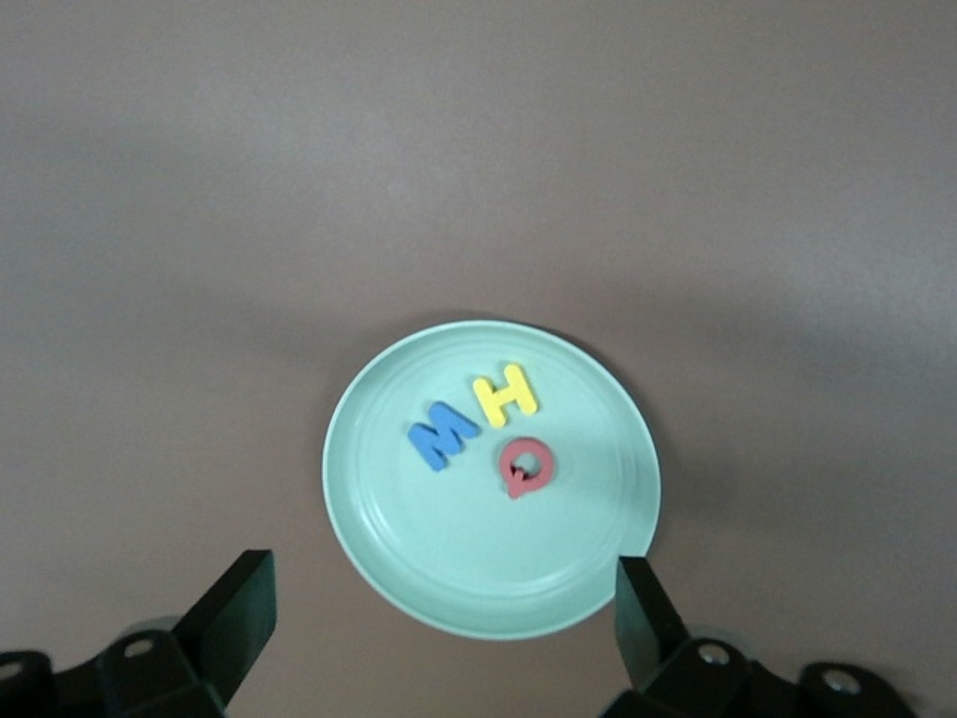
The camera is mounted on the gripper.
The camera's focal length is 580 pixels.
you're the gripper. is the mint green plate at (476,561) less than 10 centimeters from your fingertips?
no
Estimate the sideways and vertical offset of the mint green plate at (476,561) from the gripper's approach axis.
right by 0.5 centimeters, down by 8.2 centimeters
